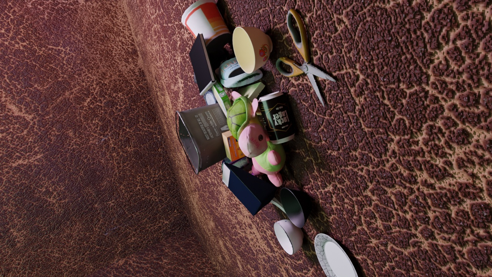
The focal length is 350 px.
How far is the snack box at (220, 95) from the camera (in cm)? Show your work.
Opposite edges: (212, 85), (227, 114)
Real size parallel to the image plane ≈ 10.3 cm
Size in pixels = √((227 - 212)² + (114 - 85)²) = 33 px
Distance = focal length · real size / size in pixels = 350 · 10.3 / 33 = 109.2 cm
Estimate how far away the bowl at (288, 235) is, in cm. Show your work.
Opposite edges: (278, 221), (296, 252)
Real size parallel to the image plane ≈ 11.9 cm
Size in pixels = √((296 - 278)² + (252 - 221)²) = 36 px
Distance = focal length · real size / size in pixels = 350 · 11.9 / 36 = 115.7 cm
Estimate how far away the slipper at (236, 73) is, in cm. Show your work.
Opposite edges: (216, 72), (262, 72)
Real size parallel to the image plane ≈ 13.8 cm
Size in pixels = 262 - 216 = 46 px
Distance = focal length · real size / size in pixels = 350 · 13.8 / 46 = 105.0 cm
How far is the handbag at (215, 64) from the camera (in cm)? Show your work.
Opposite edges: (224, 46), (200, 95)
Real size parallel to the image plane ≈ 19.1 cm
Size in pixels = √((224 - 200)² + (95 - 46)²) = 55 px
Distance = focal length · real size / size in pixels = 350 · 19.1 / 55 = 121.5 cm
